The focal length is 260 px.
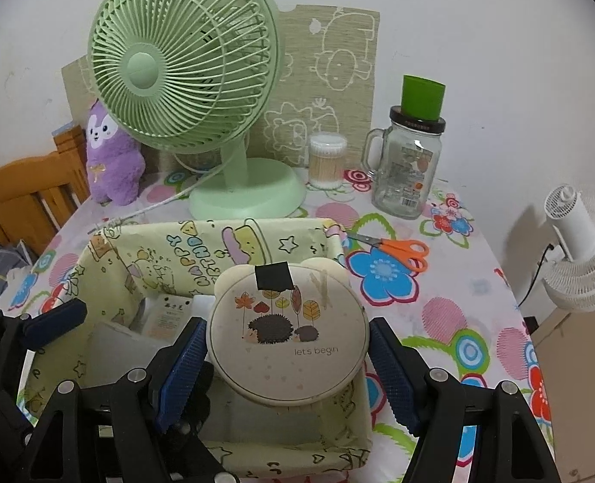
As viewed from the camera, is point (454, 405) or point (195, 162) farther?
point (195, 162)

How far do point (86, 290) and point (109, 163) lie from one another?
0.948 ft

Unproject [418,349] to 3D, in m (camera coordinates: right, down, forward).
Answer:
(0.111, 0.097, 0.208)

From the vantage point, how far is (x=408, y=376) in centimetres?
7.2

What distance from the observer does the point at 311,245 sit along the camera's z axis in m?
0.195

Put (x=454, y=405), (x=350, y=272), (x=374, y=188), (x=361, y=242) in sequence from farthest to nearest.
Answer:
(x=374, y=188) → (x=361, y=242) → (x=350, y=272) → (x=454, y=405)

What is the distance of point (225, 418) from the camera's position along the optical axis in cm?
14.3

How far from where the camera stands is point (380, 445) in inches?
5.81

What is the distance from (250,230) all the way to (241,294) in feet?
0.229

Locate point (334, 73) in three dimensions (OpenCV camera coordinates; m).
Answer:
(0.060, -0.265, 0.354)

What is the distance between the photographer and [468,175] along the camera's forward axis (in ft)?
1.487

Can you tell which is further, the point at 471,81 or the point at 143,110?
the point at 471,81

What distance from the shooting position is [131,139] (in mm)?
349

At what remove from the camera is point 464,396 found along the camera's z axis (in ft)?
0.190

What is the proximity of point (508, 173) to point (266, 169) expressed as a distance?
1.701 feet

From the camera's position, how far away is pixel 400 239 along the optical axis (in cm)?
31.7

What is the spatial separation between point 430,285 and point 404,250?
58 mm

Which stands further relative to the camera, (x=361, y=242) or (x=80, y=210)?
(x=80, y=210)

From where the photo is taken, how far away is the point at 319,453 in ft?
0.262

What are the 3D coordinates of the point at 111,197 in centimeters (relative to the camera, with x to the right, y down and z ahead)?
(-32.2, -8.0, 37.5)

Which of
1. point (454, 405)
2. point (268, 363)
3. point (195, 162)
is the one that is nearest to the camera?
point (454, 405)

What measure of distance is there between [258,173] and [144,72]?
0.242 m

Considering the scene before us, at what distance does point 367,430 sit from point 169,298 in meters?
0.197
